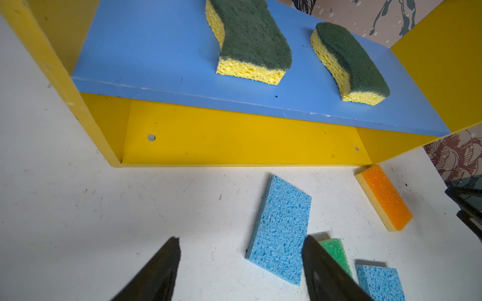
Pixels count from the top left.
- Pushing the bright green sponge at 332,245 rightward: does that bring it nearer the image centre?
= no
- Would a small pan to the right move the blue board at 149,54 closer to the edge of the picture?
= yes
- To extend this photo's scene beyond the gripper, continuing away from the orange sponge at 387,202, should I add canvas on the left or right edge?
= left
